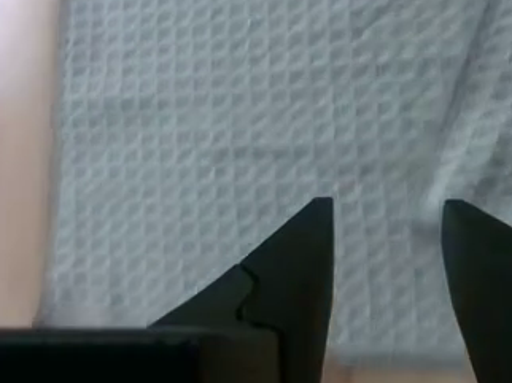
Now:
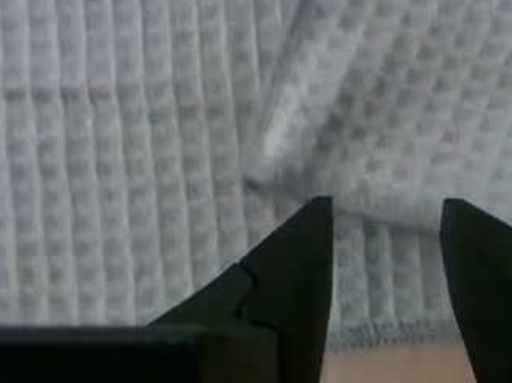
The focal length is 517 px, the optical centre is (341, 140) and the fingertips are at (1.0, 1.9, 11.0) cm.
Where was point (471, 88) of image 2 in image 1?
out of view
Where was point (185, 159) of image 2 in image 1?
[365, 205]
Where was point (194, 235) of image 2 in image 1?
[372, 266]
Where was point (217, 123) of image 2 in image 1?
[391, 177]
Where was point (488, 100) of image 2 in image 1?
out of view
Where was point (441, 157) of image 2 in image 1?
out of view
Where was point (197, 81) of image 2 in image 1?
[376, 145]
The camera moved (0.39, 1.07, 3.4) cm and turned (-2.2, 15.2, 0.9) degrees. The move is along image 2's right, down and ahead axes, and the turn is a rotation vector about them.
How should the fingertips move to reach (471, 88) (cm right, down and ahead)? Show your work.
Same point in image 1: out of view, so can't triangulate
Depth by eye: about 14.3 cm
Right of the camera = (x - centre x) * depth / focal length = (471 - 341) * 14.3 / 517 = 3.6 cm
Down from the camera = (y - centre y) * depth / focal length = (88 - 140) * 14.3 / 517 = -1.4 cm
From the fingertips = (right, down, depth) - fingertips = (3.6, -1.4, 14.3) - (1.0, 1.9, 11.0) = (2.6, -3.3, 3.3) cm
Between the fingers? no
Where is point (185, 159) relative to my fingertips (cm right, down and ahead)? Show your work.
Same point in image 1: (365, 205)
Lens distortion: small
With the camera's turn undone = (365, 205) rotated by (2.2, -15.2, -0.9) degrees = (227, 187)
Parallax in x = 227 - 185 = 42 px
Pixels from centre = 227 - 341 = -114 px
Depth = (focal length * move right - pixels from centre * move ahead) / parallax = (517 * 0.39 - (-114) * 3.4) / 42 = (201.63 - (-387.6)) / 42 = 589.23 / 42 = 14.0 cm
Right of the camera = (x - centre x) * depth / focal length = (185 - 341) * 14.0 / 517 = -4.2 cm
Down from the camera = (y - centre y) * depth / focal length = (159 - 140) * 14.0 / 517 = 0.5 cm
From the fingertips = (right, down, depth) - fingertips = (-4.2, 0.5, 14.0) - (1.0, 1.9, 11.0) = (-5.2, -1.4, 3.0) cm
Between the fingers? no
